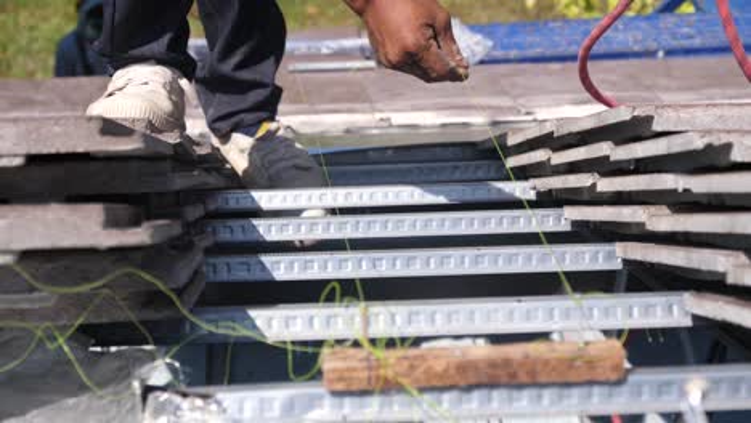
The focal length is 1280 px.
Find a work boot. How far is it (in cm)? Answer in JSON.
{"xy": [273, 165], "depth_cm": 200.1}
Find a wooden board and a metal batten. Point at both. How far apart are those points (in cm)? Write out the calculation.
Wooden board: at (474, 366), depth: about 128.5 cm
Metal batten: at (454, 318), depth: about 148.1 cm
Gap across the image: about 3.3 cm
Depth gap = 148.1 - 128.5 = 19.6 cm
Straight-line distance = sqrt(gap across the image^2 + depth gap^2) = sqrt(3.3^2 + 19.6^2) = 19.9 cm
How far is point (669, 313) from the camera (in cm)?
150.3
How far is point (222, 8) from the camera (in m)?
1.995
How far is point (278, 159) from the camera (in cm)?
200.3
